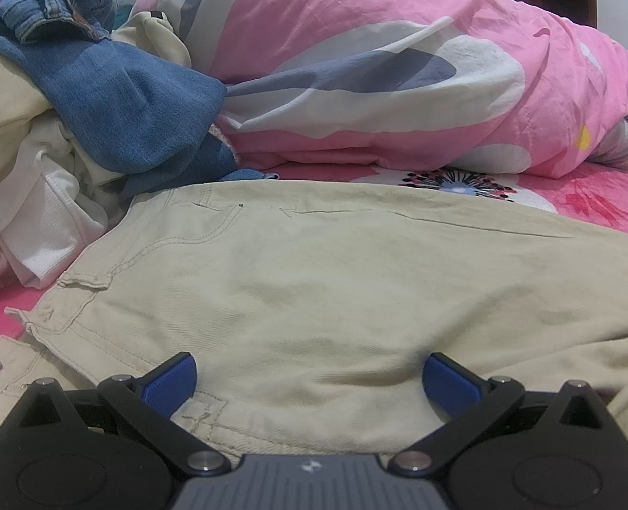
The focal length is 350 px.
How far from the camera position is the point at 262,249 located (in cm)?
22.3

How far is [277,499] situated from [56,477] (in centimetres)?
4.4

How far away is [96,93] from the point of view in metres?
0.22

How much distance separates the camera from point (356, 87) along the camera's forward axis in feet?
1.02

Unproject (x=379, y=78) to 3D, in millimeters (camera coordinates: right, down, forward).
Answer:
(64, -173, 307)

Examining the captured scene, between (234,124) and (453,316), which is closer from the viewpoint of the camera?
(453,316)

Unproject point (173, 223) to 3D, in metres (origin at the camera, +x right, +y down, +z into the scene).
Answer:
(-0.108, -0.025, 0.254)

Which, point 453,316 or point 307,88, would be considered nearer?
point 453,316

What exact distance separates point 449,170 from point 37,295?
439 mm

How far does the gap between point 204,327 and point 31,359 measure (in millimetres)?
102

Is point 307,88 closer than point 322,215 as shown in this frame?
No

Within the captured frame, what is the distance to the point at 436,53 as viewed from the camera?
11.82 inches

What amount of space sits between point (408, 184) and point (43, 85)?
350mm

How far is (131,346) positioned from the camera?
0.492 ft

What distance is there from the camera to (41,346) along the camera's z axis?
0.14 meters

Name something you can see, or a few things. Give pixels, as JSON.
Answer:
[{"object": "beige trousers", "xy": [331, 283]}, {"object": "pink floral bedsheet", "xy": [614, 203]}]

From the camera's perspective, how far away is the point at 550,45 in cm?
36.2

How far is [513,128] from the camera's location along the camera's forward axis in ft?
1.10
